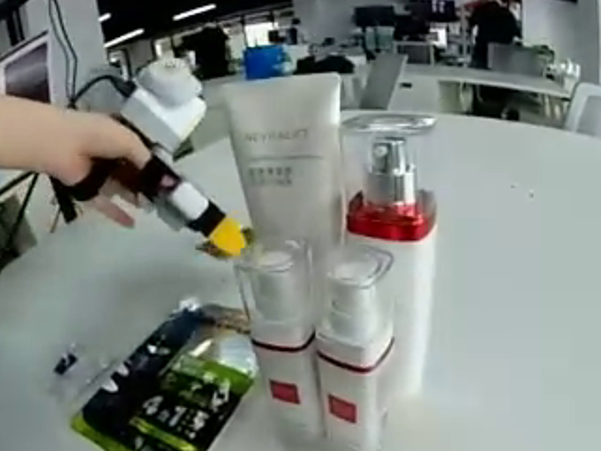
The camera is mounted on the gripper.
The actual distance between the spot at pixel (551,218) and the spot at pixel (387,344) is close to 396 mm.
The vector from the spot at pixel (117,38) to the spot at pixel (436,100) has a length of 4618 mm.
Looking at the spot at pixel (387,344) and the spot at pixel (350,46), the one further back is the spot at pixel (350,46).
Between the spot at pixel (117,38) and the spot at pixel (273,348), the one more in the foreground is the spot at pixel (273,348).
